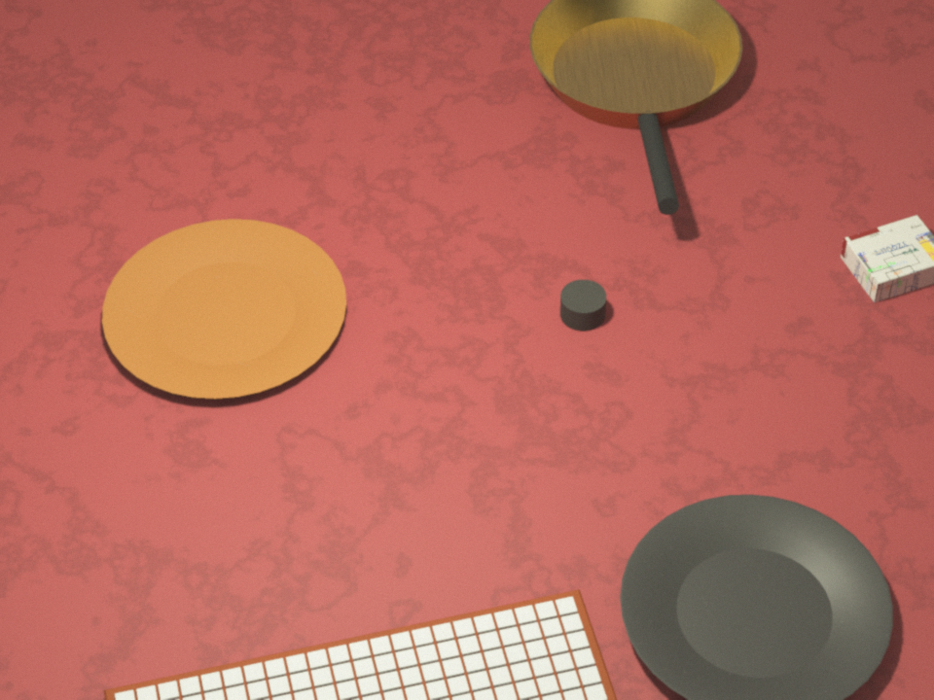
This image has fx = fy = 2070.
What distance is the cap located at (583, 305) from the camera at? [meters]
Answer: approx. 2.09 m
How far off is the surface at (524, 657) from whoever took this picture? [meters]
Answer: approx. 1.83 m
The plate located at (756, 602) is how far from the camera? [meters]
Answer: approx. 1.88 m
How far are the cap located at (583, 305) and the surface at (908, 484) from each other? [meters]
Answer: approx. 0.37 m
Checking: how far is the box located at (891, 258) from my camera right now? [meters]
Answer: approx. 2.13 m
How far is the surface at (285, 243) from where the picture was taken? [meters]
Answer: approx. 2.18 m
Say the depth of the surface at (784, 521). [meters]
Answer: approx. 1.93 m
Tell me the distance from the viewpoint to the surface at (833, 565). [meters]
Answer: approx. 1.90 m
